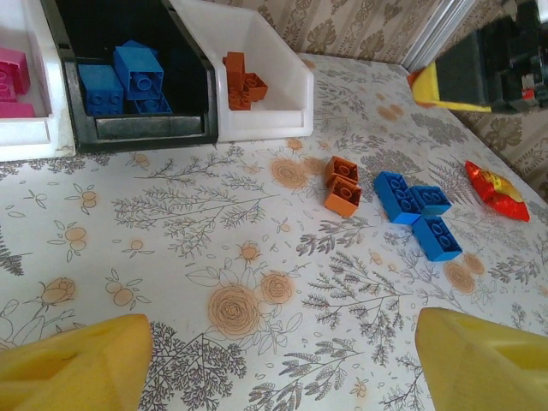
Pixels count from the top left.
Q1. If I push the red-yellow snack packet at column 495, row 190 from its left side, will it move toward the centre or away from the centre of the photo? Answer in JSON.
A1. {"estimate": "away from the centre"}

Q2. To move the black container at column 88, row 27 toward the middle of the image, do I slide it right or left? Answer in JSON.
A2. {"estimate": "right"}

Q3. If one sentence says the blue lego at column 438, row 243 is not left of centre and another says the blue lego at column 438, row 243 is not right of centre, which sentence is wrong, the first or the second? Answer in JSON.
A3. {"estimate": "the second"}

